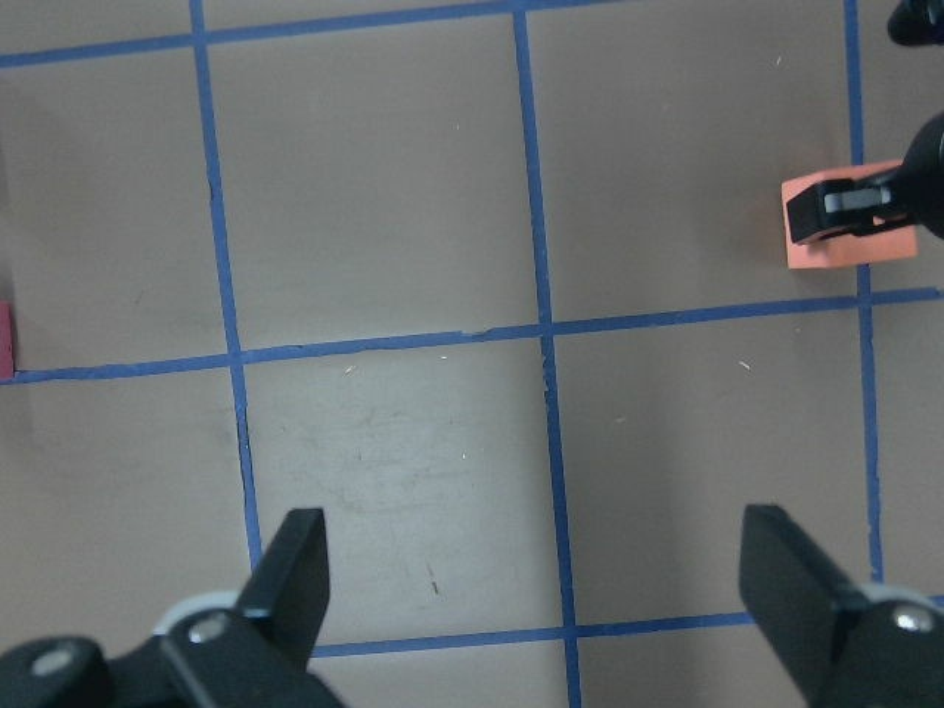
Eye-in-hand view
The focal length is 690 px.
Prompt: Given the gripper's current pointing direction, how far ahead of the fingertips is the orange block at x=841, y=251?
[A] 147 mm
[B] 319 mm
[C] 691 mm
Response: [B]

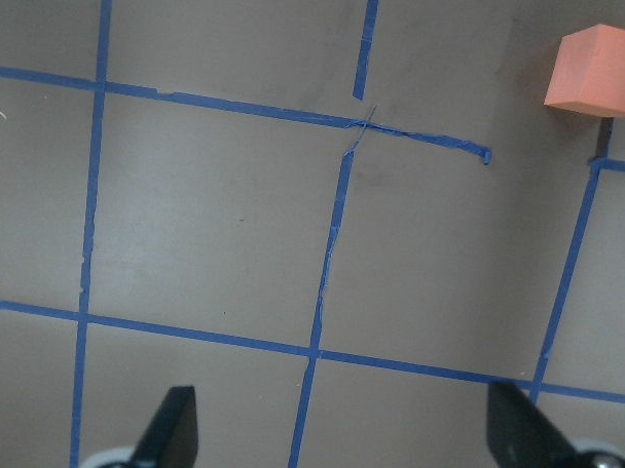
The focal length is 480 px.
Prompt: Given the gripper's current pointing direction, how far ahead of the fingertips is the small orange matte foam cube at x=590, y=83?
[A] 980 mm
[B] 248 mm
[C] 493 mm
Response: [B]

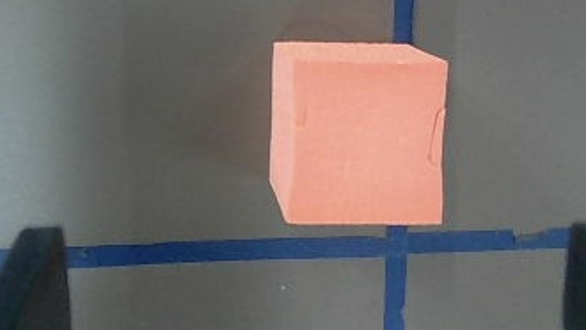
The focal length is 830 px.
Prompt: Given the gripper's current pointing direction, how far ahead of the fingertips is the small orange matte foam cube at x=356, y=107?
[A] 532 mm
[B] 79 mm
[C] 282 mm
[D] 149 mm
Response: [D]

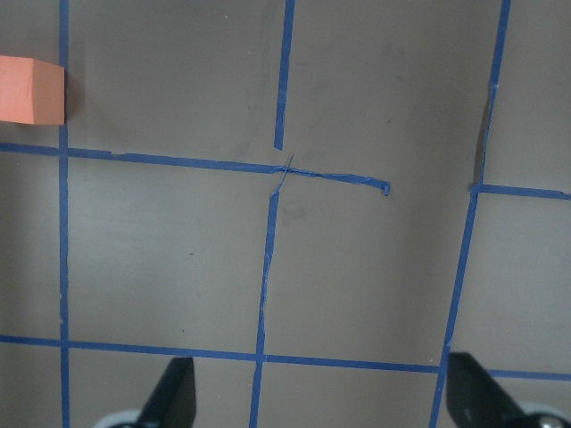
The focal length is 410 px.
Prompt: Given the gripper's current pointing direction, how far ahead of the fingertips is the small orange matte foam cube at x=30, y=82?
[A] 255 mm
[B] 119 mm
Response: [A]

